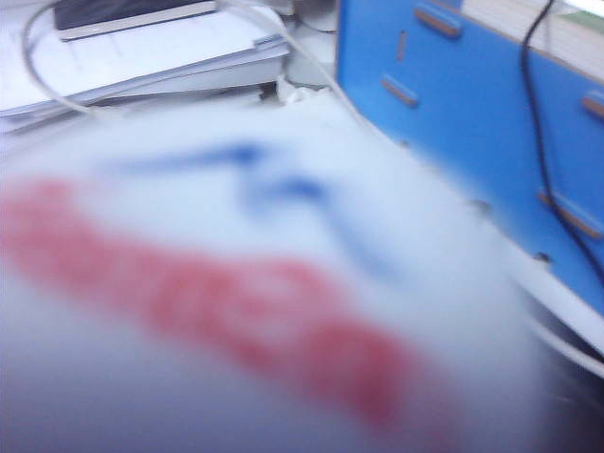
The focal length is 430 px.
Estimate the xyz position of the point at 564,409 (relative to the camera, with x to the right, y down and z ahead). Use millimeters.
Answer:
(116, 81, 191)

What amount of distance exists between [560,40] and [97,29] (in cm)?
44.0

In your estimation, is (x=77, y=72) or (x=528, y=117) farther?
(x=77, y=72)

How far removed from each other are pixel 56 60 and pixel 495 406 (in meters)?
0.47

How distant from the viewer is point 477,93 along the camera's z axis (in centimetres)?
26.0

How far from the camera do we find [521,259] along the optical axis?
10.29 inches

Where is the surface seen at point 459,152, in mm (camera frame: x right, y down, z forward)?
(106, -50, 292)

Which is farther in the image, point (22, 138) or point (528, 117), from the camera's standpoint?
point (22, 138)

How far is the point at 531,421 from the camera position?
0.619 feet

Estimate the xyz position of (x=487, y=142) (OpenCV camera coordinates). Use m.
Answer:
(0.114, -0.052, 0.268)

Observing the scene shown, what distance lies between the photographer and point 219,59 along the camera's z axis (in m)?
0.44

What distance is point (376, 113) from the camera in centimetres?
36.3

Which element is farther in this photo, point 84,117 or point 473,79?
point 84,117

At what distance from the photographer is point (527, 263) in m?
0.26

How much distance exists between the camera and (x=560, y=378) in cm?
20.1

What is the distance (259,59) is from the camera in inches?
17.73

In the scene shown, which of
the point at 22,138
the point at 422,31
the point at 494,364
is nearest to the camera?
the point at 494,364

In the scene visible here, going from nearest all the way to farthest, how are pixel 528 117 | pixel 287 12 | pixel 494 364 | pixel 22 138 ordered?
pixel 494 364 → pixel 528 117 → pixel 22 138 → pixel 287 12

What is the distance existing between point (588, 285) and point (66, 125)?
0.43 meters

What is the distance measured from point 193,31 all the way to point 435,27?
0.934ft

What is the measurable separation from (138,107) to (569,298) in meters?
0.39

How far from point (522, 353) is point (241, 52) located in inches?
14.64

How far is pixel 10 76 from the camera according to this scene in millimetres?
414
